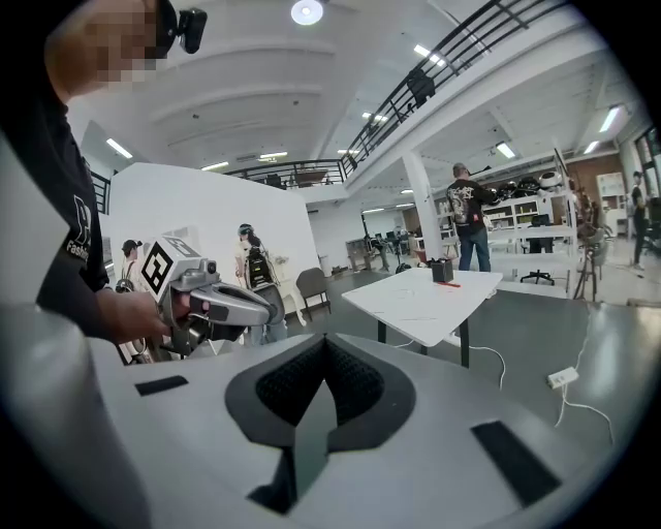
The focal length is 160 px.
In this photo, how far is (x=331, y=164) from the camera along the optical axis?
465.4 cm

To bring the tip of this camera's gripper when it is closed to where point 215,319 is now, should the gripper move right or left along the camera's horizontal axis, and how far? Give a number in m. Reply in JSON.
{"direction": "left", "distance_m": 0.136}

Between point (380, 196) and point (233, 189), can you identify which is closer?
point (233, 189)

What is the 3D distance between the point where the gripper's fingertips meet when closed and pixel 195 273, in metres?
0.193

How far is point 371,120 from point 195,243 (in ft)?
14.193

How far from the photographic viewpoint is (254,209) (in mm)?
2353

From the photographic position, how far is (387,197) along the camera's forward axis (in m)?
5.255

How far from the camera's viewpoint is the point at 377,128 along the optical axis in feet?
9.227

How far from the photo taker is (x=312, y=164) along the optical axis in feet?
14.693

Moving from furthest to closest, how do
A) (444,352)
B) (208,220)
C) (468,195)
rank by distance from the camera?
(208,220), (468,195), (444,352)

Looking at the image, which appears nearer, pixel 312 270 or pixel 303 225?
pixel 312 270

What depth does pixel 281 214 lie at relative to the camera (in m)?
2.532

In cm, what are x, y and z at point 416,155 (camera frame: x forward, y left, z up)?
(223.1, -155.2, 186.3)

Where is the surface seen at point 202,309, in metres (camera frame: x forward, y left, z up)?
(0.165, 0.163, -0.063)

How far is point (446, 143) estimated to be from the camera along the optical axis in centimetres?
232.0

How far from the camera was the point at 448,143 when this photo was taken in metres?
2.312

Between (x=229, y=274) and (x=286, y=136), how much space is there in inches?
230.17

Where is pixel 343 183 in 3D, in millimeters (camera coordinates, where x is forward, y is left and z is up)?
(4392, -438, 2332)

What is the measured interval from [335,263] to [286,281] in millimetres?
2952

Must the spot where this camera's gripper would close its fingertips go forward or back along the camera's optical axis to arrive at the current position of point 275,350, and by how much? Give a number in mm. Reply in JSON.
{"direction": "back", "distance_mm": 25}

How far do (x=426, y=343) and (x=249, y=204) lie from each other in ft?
9.061

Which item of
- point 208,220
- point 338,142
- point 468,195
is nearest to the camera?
point 468,195

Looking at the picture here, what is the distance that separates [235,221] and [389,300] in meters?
2.473

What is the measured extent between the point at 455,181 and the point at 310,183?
152.53 inches

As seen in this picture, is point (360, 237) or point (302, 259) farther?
point (360, 237)

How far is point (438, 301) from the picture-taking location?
0.597 metres

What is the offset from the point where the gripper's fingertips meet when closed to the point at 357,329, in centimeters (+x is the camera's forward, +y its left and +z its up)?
(177.6, -37.8, -81.9)
